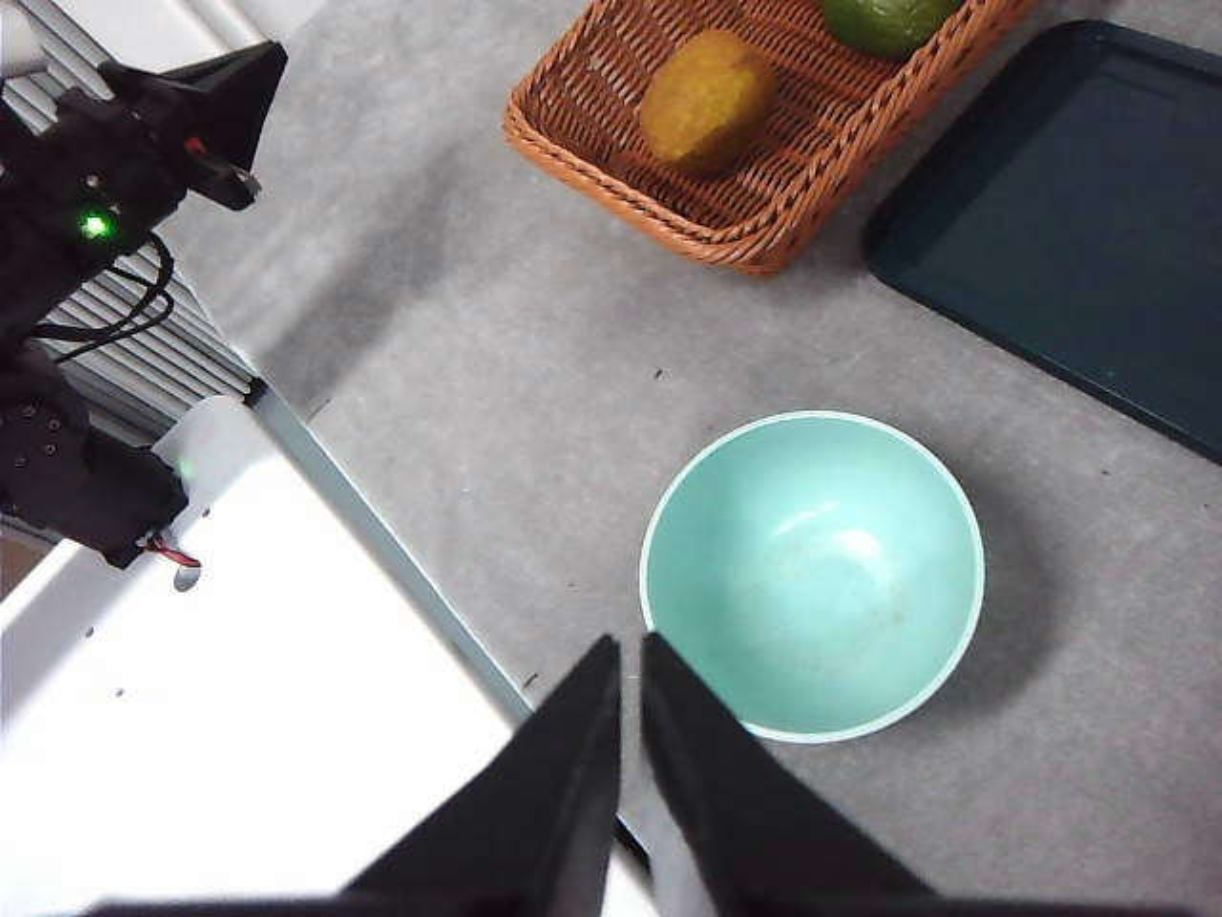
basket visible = YES.
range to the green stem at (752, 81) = No green stem visible.
